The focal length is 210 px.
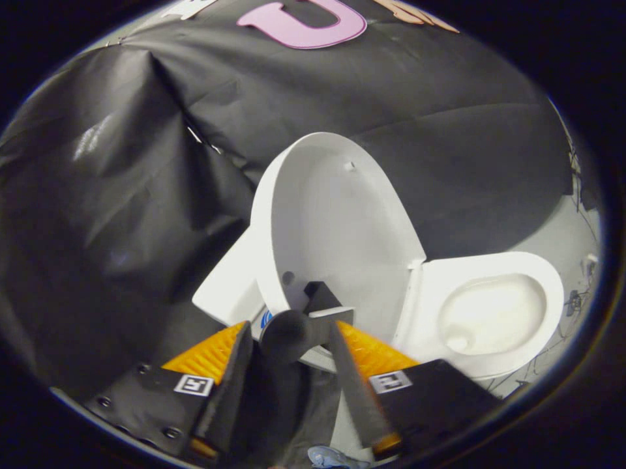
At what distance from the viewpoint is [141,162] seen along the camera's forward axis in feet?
1.327

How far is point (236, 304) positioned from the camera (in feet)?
0.739

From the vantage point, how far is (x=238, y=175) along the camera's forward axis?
580mm

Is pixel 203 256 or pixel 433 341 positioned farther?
pixel 203 256

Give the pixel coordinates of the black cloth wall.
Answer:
(100,195)

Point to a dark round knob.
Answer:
(288, 334)

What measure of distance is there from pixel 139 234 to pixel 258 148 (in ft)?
1.420

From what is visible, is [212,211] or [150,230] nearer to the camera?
[150,230]

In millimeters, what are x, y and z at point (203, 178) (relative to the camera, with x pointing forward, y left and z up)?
(512, 296, 179)

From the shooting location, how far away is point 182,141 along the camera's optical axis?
487 mm

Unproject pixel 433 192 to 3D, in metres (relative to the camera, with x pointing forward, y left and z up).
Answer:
(0.586, -0.380, 0.154)

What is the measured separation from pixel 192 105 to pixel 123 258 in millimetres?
577

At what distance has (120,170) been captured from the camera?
0.358m

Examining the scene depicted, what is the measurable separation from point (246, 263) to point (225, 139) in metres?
0.525

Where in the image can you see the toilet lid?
[337, 224]

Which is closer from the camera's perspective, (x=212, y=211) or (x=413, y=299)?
(x=413, y=299)

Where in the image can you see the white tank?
[226, 286]

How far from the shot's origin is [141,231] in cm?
36.2

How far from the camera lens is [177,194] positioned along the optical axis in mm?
453

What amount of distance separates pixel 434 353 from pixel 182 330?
0.492 meters

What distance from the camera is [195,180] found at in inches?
19.59
